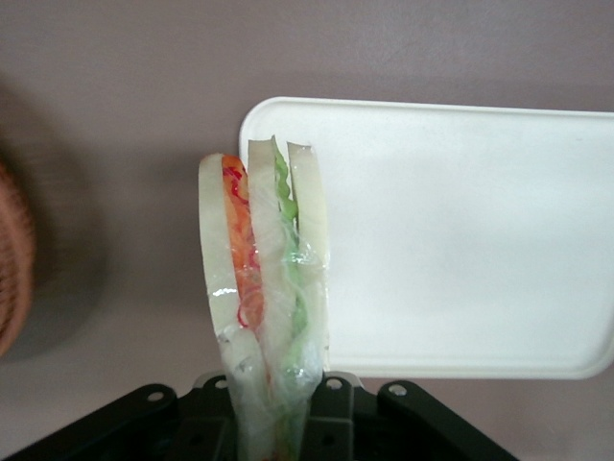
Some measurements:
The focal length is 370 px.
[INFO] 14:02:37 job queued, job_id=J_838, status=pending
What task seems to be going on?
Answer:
Moving a wrapped sandwich
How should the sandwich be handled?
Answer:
Grip it gently so the soft bread and filling don't get squashed.
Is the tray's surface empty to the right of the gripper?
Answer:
Yes, it's empty
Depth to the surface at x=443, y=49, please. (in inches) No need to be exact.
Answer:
~11 in.
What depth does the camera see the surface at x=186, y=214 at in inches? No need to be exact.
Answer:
~13 in.
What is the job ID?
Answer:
J_838
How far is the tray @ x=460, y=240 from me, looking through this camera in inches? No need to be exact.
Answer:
~13 in.
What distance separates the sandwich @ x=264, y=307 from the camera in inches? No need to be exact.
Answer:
~5 in.
